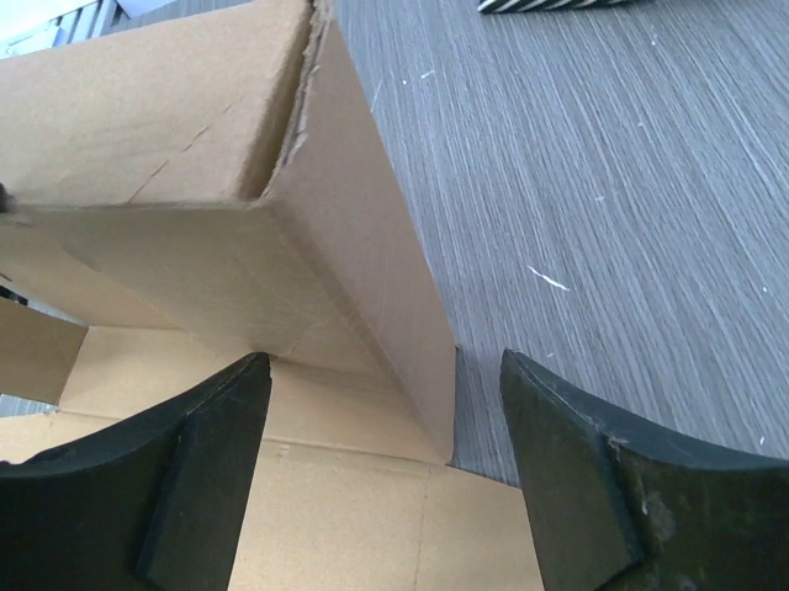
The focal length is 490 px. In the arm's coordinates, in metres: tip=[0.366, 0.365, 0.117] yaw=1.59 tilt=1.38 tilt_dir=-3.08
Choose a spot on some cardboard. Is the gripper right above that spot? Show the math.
Cardboard: at (212, 196)
Spot straight below the gripper: (380, 359)
Offset right in the image ≈ -0.010 m
Offset up in the image ≈ -0.002 m
Image right, in the arm's axes = (cos(yaw), sin(yaw)) = (cos(1.59), sin(1.59)) = (-0.019, 1.000)
Image up, in the arm's axes = (-sin(yaw), cos(yaw)) = (-1.000, -0.019)
Move = offset right × image right + offset up × image up = -0.010 × (-0.019, 1.000) + (-0.002) × (-1.000, -0.019) = (0.002, -0.010) m
Goal = tip + move = (0.366, 0.365) + (0.002, -0.010) = (0.368, 0.355) m
Length of the move = √(0.002² + (-0.010)²) = 0.010 m
Lined up (within 0.02 m)? 0.010 < 0.02, so yes
